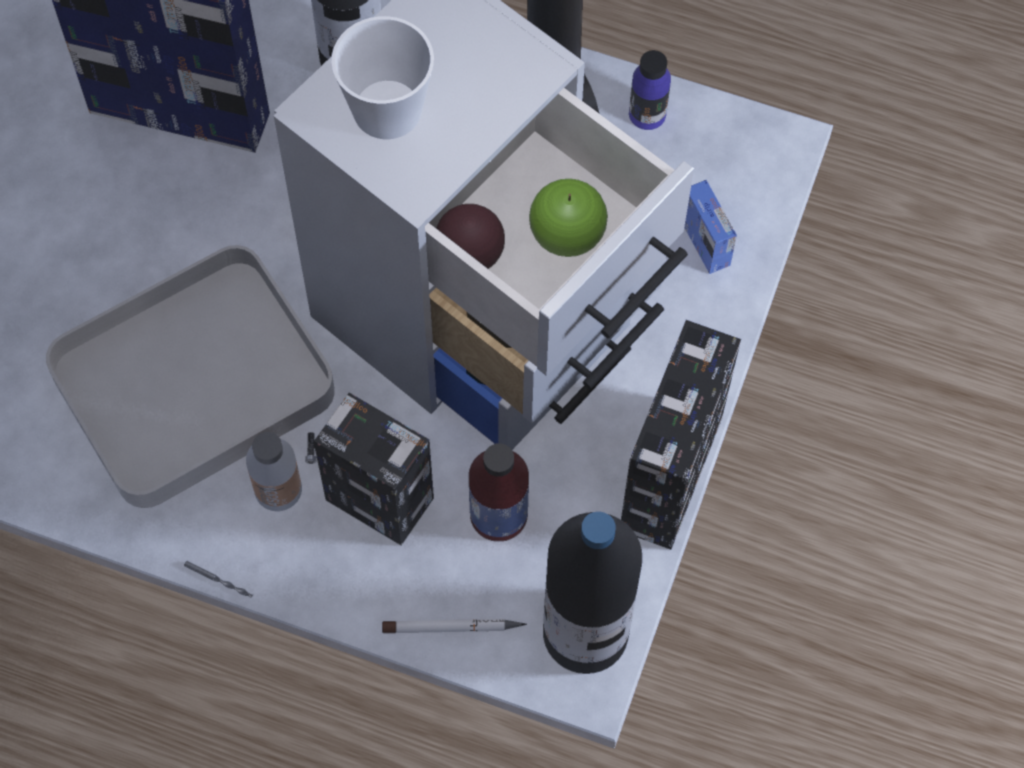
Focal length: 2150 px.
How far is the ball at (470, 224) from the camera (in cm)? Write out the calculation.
Physical size ~ 6.1 cm
Edge pixels: (450, 209), (502, 250)
Size in pixels = sqrt((502 - 450)**2 + (250 - 209)**2) = 66 px
Depth = focal length * physical size / size in pixels = 2150 * 6.1 / 66 = 198.7 cm
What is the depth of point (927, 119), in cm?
315.4
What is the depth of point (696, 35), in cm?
321.1
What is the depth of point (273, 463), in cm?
215.6
